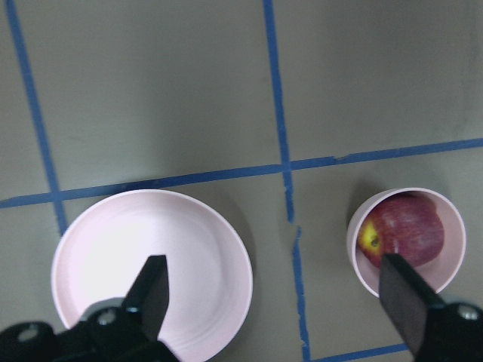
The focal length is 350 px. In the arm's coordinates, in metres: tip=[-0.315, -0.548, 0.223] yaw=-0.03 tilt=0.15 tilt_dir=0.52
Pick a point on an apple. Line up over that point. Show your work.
Apple: pixel (404, 226)
Spot straight below the gripper: (236, 189)
Gap right in the image ≈ 0.158 m
Gap up in the image ≈ -0.032 m
Image right, in the arm's axes = (cos(yaw), sin(yaw)) = (cos(-0.03), sin(-0.03)) = (1.000, -0.030)
Image up, in the arm's axes = (-sin(yaw), cos(yaw)) = (0.030, 1.000)
Move = gap right · image right + gap up · image up = 0.158 · (1.000, -0.030) + (-0.032) · (0.030, 1.000) = (0.157, -0.037) m
Goal = tip + move = (-0.315, -0.548) + (0.157, -0.037) = (-0.158, -0.585) m
Distance to move = √(0.157² + (-0.037)²) = 0.161 m
Lined up before the move (within 0.02 m)? 0.161 ≥ 0.02, so no
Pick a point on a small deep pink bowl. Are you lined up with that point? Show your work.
Small deep pink bowl: pixel (438, 271)
Spot straight below the gripper: (236, 189)
Gap right in the image ≈ 0.212 m
Gap up in the image ≈ -0.091 m
Image right, in the arm's axes = (cos(yaw), sin(yaw)) = (cos(-0.03), sin(-0.03)) = (1.000, -0.030)
Image up, in the arm's axes = (-sin(yaw), cos(yaw)) = (0.030, 1.000)
Move = gap right · image right + gap up · image up = 0.212 · (1.000, -0.030) + (-0.091) · (0.030, 1.000) = (0.209, -0.097) m
Goal = tip + move = (-0.315, -0.548) + (0.209, -0.097) = (-0.106, -0.645) m
Distance to move = √(0.209² + (-0.097)²) = 0.230 m
Lined up (within 0.02 m)? 0.230 ≥ 0.02, so no
